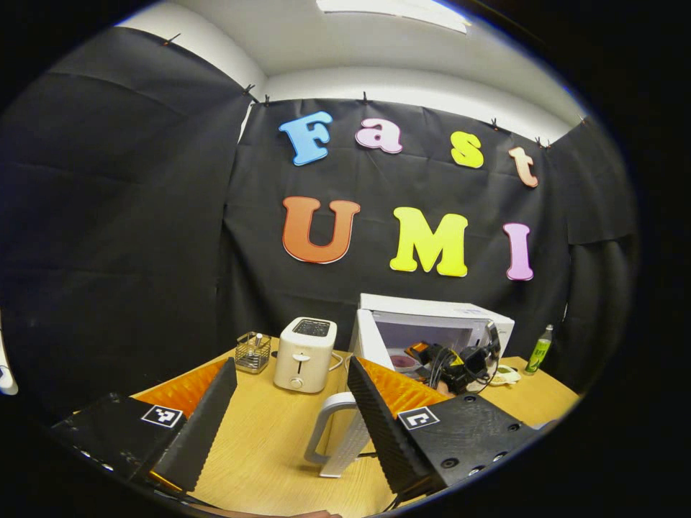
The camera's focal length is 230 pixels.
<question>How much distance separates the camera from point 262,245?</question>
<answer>roughly 0.918 metres</answer>
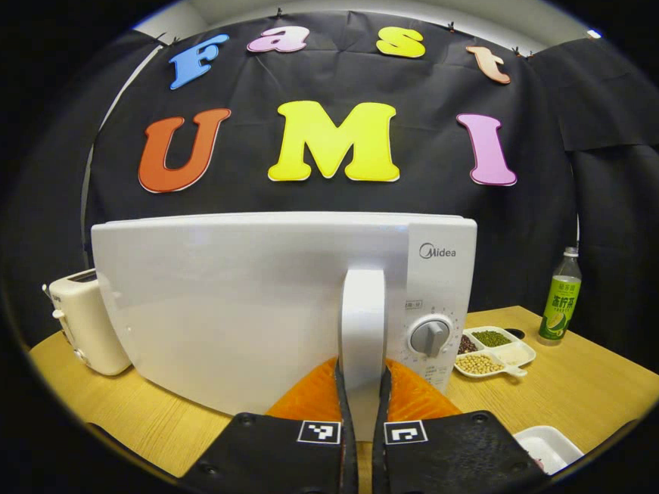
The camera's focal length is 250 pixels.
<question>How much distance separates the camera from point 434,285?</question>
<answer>roughly 0.188 metres</answer>
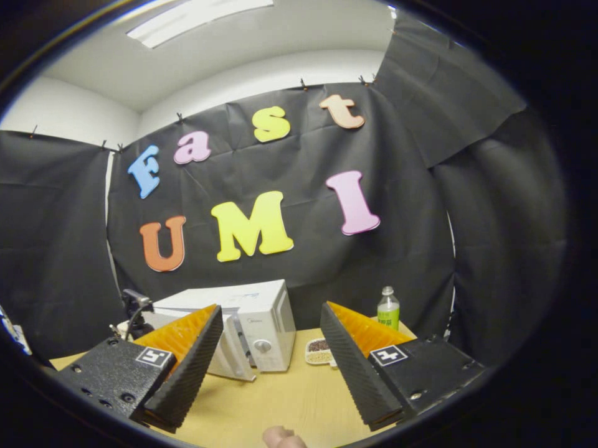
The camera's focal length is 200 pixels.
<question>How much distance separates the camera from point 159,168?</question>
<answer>roughly 0.940 metres</answer>
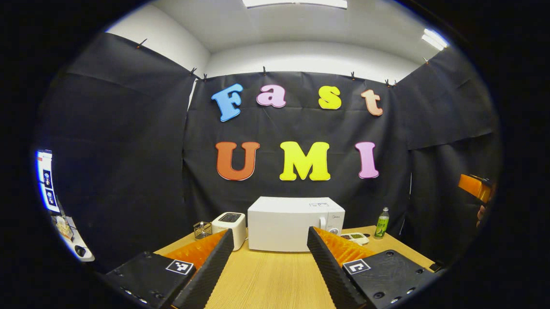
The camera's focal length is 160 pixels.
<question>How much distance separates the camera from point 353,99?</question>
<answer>roughly 1.124 metres</answer>
